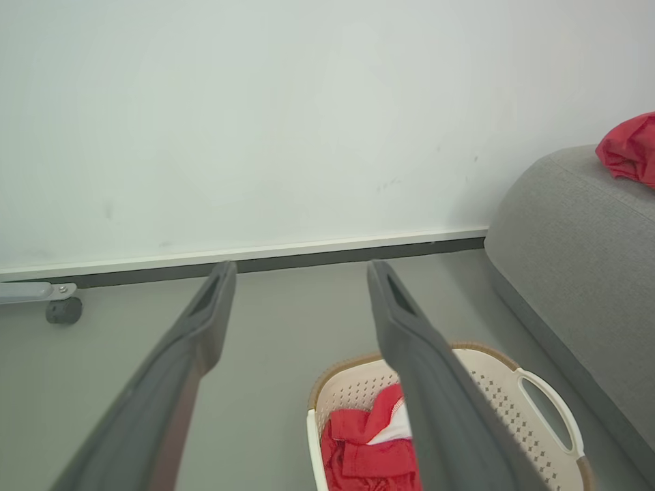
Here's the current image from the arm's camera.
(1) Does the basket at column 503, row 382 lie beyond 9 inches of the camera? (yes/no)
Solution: yes
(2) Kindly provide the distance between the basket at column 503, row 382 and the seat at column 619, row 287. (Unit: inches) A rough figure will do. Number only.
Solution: 8
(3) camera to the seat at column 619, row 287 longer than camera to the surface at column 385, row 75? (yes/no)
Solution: no
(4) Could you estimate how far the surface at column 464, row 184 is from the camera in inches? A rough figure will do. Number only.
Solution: 30
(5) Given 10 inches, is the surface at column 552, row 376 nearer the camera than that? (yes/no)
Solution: no
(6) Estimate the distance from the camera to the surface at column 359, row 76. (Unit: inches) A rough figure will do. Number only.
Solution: 23
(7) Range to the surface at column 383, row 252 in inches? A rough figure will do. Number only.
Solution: 32
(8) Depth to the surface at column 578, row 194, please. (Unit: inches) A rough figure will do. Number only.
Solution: 21
